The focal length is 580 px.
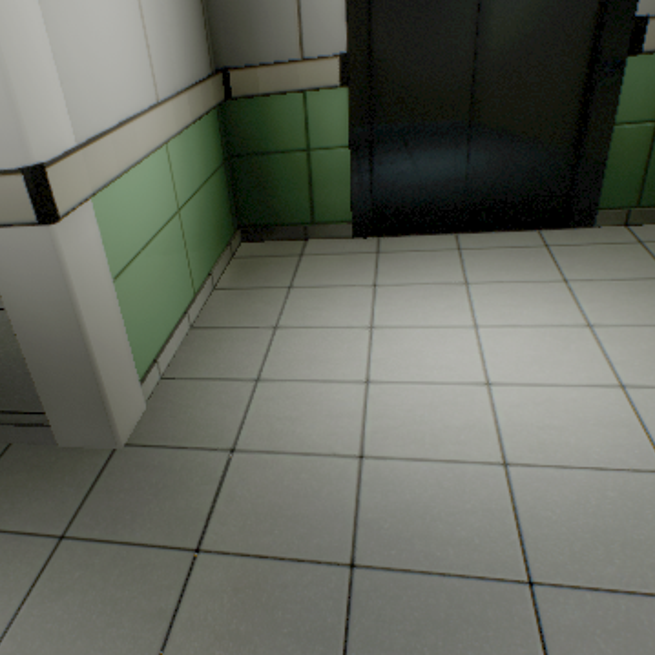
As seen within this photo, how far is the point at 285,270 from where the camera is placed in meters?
3.79

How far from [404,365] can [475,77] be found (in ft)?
6.70

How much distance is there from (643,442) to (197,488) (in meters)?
1.60

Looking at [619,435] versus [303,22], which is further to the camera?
[303,22]

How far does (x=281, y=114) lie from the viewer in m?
3.87

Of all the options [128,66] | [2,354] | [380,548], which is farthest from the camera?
[128,66]

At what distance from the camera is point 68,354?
2.07 metres

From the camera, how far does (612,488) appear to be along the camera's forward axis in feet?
6.73

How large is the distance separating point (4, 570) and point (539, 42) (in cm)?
384

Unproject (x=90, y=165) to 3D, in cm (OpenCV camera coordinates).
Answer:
(-87, -58, 205)

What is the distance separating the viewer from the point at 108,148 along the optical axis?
7.20 feet

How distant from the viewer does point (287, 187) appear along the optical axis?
4.09 metres

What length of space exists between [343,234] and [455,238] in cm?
73

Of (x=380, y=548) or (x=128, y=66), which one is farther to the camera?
(x=128, y=66)

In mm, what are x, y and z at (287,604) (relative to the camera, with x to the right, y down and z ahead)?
(-124, 815, 1656)

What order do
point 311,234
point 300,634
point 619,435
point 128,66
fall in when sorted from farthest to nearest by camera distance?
point 311,234 > point 128,66 > point 619,435 > point 300,634

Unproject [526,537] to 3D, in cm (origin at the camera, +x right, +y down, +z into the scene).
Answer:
(60, 65, 187)

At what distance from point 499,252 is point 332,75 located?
1474 millimetres

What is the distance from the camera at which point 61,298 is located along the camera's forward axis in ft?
6.42

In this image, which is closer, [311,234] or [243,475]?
[243,475]

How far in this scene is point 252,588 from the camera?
1704mm

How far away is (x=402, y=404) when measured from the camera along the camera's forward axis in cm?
249

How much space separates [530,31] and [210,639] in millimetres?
3619
